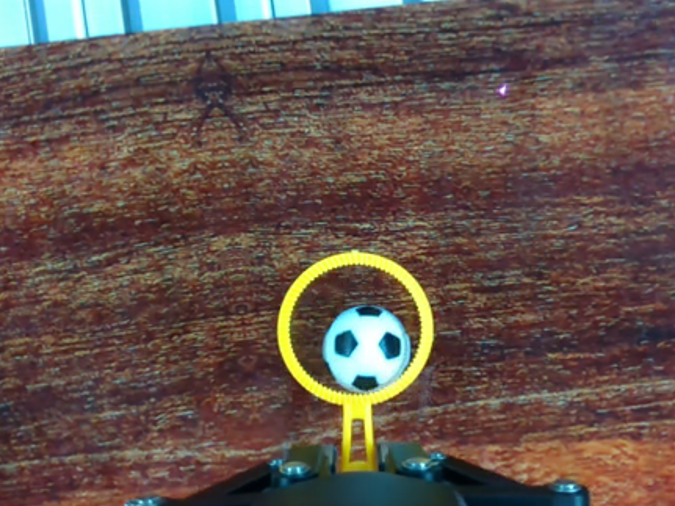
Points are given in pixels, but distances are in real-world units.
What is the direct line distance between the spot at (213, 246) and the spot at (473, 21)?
14.7 cm.

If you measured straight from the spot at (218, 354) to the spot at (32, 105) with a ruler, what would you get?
13.0 cm.

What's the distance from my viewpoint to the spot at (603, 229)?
30.3 cm.

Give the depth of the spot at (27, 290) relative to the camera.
30.2 cm.

